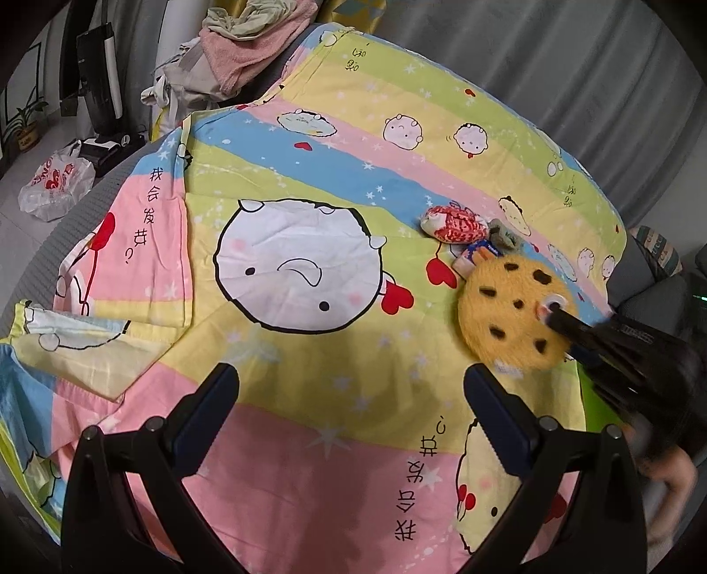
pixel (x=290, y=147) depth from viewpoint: 32 cm.
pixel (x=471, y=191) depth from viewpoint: 45 cm.
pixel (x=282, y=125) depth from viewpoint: 35 cm.
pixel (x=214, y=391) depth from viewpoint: 8 cm.
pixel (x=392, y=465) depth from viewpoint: 15 cm.
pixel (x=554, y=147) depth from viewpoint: 48 cm.
